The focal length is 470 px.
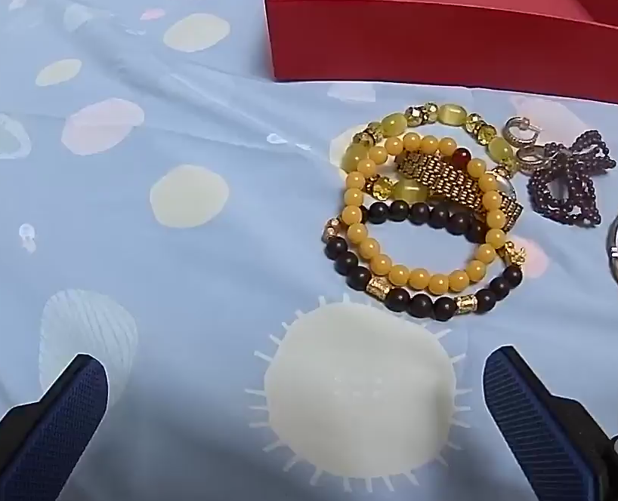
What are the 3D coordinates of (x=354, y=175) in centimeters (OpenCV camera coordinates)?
(1.8, -2.9, 18.0)

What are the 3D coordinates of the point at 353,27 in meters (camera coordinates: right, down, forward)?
(0.022, -0.107, 0.205)

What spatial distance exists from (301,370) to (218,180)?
0.090 meters

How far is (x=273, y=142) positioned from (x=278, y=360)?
102 mm

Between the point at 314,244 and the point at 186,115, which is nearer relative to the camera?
the point at 314,244

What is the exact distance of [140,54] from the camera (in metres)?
0.260

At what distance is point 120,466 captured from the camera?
0.126 m

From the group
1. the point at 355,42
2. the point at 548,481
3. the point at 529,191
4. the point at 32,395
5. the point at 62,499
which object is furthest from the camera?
the point at 355,42

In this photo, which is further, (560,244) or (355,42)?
(355,42)

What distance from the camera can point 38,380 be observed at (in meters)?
0.141

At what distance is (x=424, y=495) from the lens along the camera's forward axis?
0.395 ft

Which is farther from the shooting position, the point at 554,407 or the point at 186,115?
the point at 186,115

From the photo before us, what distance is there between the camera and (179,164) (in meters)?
0.199

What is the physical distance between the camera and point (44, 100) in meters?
0.241

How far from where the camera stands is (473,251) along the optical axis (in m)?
0.170

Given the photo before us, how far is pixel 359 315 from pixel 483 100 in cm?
14.0

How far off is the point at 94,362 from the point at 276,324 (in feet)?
0.217

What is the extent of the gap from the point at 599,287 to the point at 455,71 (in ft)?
0.429

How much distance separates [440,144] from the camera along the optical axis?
182 millimetres

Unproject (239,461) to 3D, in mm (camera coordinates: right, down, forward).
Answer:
(-20, 63, 128)

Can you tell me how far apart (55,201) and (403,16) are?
185mm

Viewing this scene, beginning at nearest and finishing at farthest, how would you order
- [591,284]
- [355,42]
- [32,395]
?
1. [32,395]
2. [591,284]
3. [355,42]

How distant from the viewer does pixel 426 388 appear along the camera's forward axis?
0.458 feet
